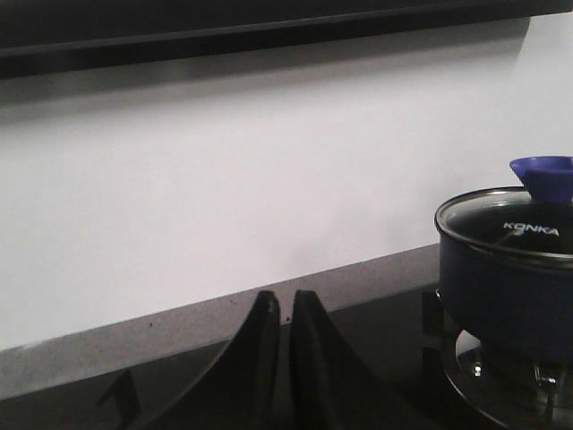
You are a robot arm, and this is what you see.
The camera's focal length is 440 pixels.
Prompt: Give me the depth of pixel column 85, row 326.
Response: Estimated at 0.528 metres.

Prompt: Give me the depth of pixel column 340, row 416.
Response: Estimated at 0.063 metres.

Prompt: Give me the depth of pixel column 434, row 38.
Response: Estimated at 0.550 metres.

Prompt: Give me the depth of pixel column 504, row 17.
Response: Estimated at 0.503 metres.

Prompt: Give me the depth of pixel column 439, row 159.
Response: Estimated at 0.605 metres.

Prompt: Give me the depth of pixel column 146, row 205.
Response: Estimated at 0.503 metres.

